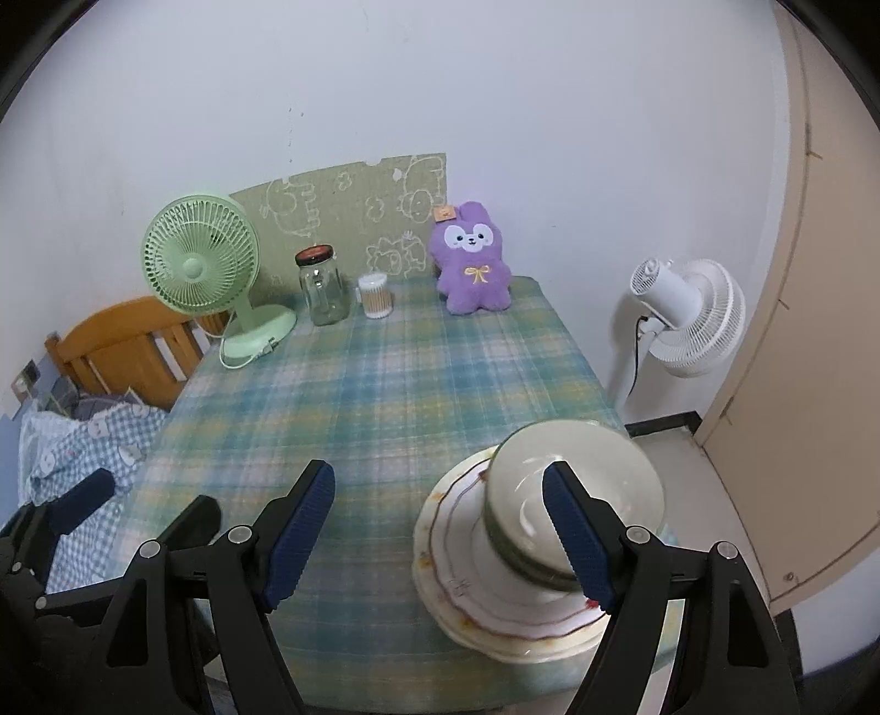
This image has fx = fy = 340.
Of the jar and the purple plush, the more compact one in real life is the jar.
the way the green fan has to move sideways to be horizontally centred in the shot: right.
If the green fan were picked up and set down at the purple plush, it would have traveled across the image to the right.
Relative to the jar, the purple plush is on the right in the image.
